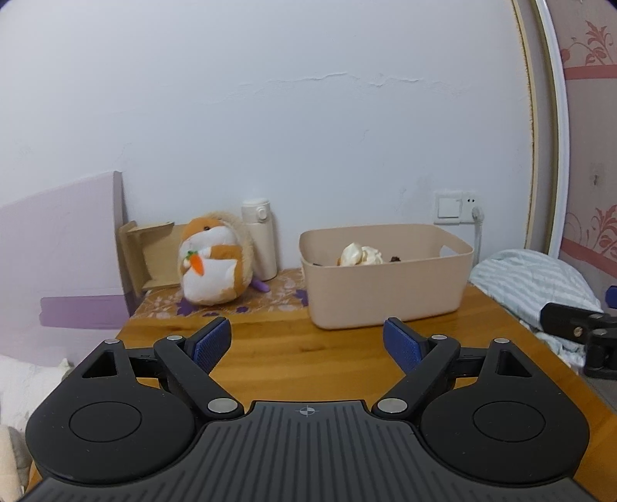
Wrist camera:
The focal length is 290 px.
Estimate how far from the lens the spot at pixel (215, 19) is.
~0.487m
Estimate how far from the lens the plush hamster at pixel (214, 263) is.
~0.497m
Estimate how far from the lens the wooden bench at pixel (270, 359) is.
~0.394m
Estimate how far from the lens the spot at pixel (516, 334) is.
~0.374m
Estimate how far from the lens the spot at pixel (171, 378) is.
~0.075m
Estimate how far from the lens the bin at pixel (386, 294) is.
~0.418m
